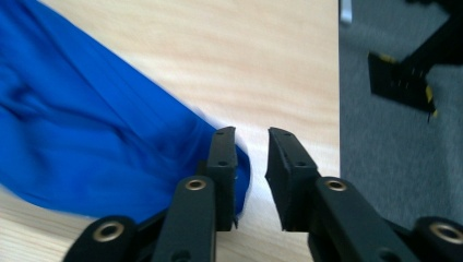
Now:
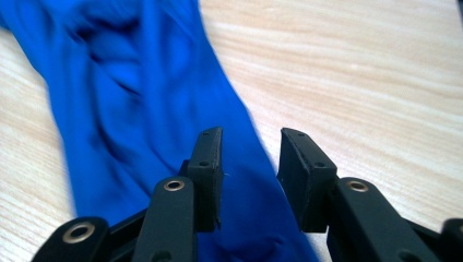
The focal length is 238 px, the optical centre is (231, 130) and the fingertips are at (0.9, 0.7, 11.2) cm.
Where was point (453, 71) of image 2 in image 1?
[321, 95]
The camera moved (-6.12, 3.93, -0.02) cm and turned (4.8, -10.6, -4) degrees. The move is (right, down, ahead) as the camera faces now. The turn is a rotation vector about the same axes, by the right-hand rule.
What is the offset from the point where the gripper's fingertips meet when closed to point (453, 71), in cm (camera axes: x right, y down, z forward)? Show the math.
Match in image 1: (321, 95)
Lens distortion: small
Without the rotation = (321, 95) rotated by (-4.8, 10.6, 4) degrees = (377, 121)
Disparity in x = 377 - 453 = -76 px
Pixels from centre = 377 - 231 = 146 px
Depth = (focal length · move right - pixels from centre · move ahead) / disparity = (238 · (-6.12) - 146 · (-0.02)) / (-76) = (-1456.56 - (-2.92)) / (-76) = -1453.64 / (-76) = 19.1 cm
Right of the camera ≈ 18.0 cm
Down from the camera ≈ -4.8 cm
From the fingertips = (right, down, depth) - fingertips = (18.0, -4.8, 19.1) - (0.9, 0.7, 11.2) = (17.1, -5.5, 7.9) cm
If I closed now, would that point be between the fingertips? no
